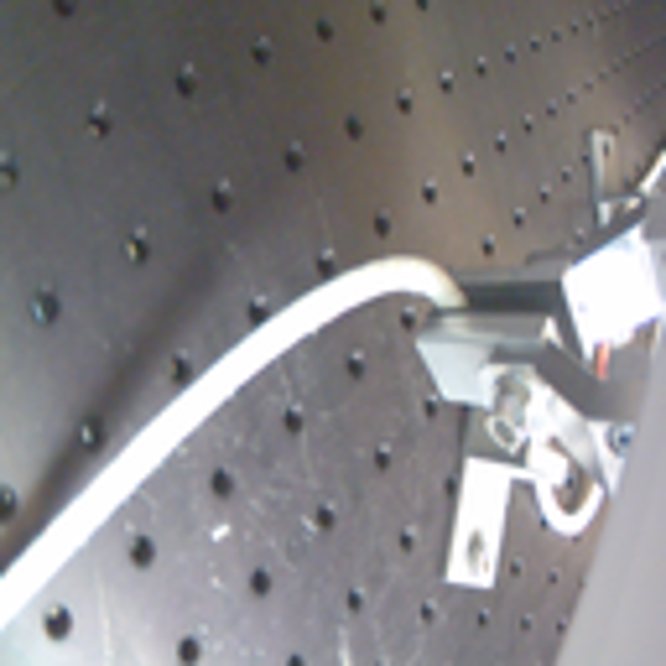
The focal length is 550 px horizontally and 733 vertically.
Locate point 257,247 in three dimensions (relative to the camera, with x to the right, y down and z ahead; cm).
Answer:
(-1.9, -1.7, 14.6)

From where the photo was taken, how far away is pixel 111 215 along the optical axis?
12.2cm

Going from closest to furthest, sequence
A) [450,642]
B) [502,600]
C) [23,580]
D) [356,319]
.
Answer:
[23,580] < [356,319] < [450,642] < [502,600]

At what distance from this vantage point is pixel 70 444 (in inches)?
4.54

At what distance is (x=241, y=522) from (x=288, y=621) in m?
0.028

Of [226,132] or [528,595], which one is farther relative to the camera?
[528,595]

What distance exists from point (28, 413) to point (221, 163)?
0.068 meters

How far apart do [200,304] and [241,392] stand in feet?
0.069

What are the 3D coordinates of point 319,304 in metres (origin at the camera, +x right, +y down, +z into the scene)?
(-0.002, -0.005, 0.126)

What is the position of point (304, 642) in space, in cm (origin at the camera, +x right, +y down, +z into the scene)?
(-0.7, 6.9, 15.3)

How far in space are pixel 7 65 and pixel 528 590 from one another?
241 mm

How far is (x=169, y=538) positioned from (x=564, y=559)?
198mm

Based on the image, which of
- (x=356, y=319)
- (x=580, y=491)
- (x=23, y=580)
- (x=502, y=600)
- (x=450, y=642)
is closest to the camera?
(x=23, y=580)

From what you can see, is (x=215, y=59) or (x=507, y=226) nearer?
(x=215, y=59)

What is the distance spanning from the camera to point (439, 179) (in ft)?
0.625

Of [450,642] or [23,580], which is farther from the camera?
[450,642]

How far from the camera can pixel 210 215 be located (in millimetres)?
138

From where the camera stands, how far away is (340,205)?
16.3cm

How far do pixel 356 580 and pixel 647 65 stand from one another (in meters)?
0.348

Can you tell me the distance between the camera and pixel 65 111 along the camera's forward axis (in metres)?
0.115

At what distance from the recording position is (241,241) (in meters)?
0.143

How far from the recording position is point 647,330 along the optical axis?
0.307 metres

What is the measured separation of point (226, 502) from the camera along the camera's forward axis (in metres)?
0.139
